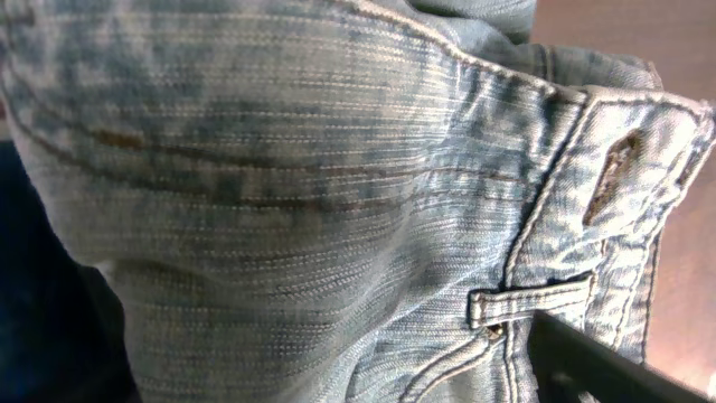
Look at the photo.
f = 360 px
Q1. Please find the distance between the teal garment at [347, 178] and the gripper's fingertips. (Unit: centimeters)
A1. 4.6

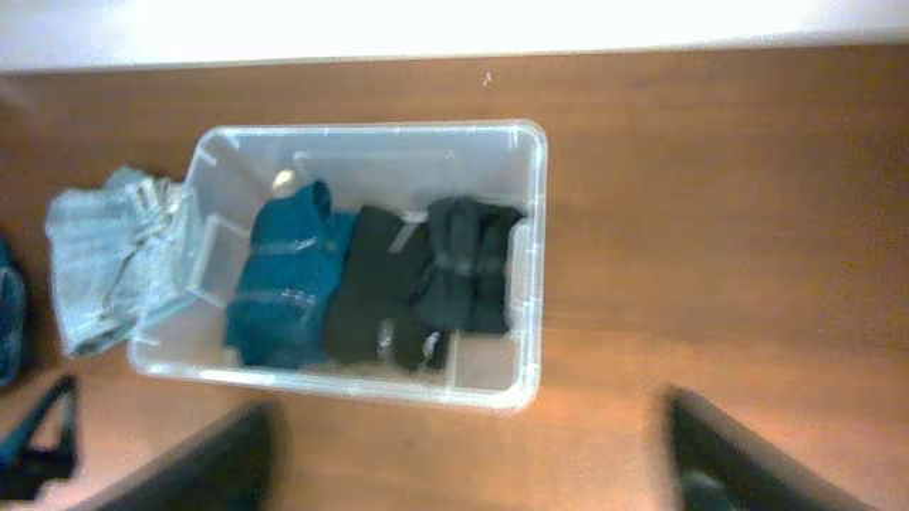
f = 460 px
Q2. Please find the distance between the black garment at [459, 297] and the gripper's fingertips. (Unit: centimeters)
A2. 40.2

